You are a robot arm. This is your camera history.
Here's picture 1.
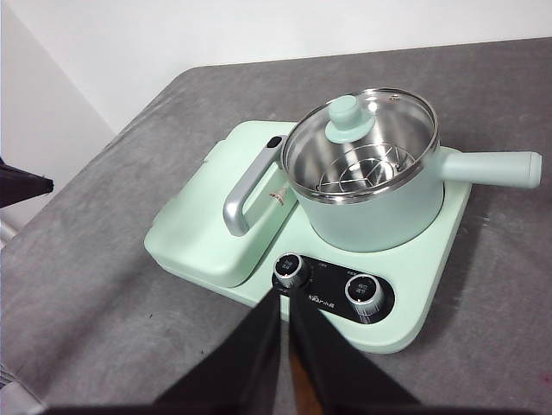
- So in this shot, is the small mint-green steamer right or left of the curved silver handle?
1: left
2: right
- 2
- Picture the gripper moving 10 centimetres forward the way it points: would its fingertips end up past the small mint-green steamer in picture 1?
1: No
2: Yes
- 1
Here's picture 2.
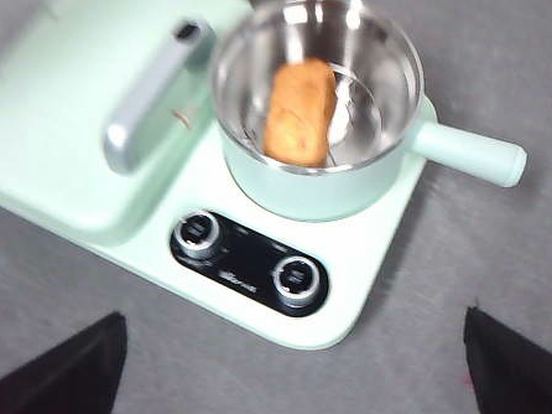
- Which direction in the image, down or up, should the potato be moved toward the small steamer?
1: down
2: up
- 1
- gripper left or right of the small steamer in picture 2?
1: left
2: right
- 1
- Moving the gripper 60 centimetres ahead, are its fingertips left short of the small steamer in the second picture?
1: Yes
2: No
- 2
